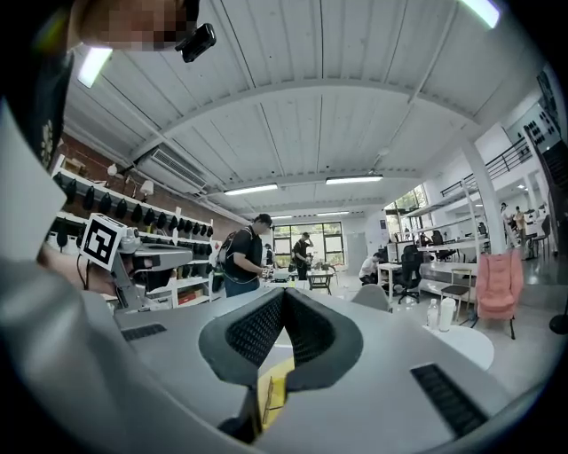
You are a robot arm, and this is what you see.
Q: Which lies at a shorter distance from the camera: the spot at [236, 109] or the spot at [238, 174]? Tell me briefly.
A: The spot at [236, 109] is the nearer one.
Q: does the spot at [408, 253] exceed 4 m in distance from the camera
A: No
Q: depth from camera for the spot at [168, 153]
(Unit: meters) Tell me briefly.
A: It's 1.77 m away.
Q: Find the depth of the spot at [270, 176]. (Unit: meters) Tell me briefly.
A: About 3.04 m.
